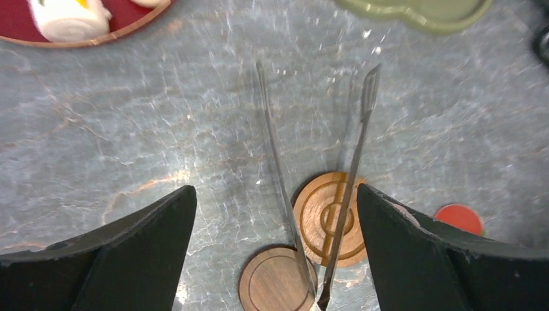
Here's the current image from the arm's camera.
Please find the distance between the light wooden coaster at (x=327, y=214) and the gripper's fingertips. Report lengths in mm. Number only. 188
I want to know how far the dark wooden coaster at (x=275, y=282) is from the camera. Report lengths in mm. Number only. 310
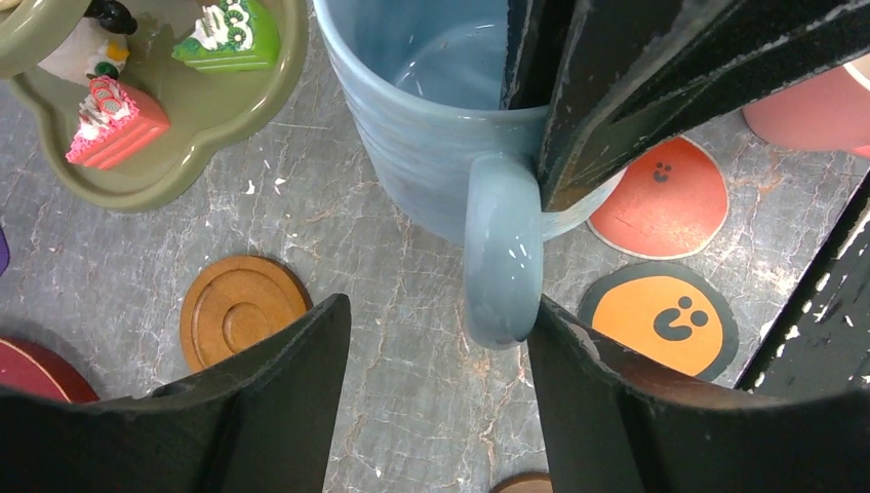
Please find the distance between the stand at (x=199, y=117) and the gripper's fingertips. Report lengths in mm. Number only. 293
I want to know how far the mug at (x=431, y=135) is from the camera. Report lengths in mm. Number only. 98
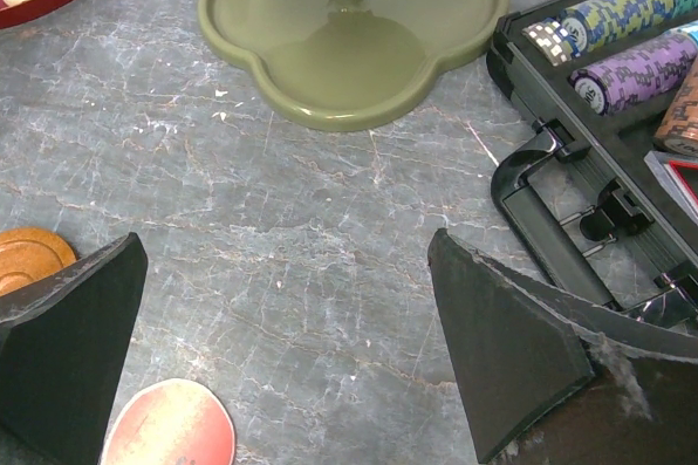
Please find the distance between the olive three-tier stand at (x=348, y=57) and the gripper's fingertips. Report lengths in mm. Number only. 322
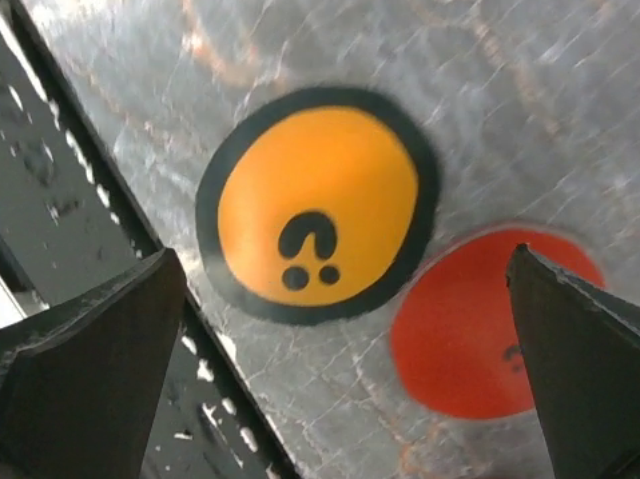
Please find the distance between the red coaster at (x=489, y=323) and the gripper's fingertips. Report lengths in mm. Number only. 93
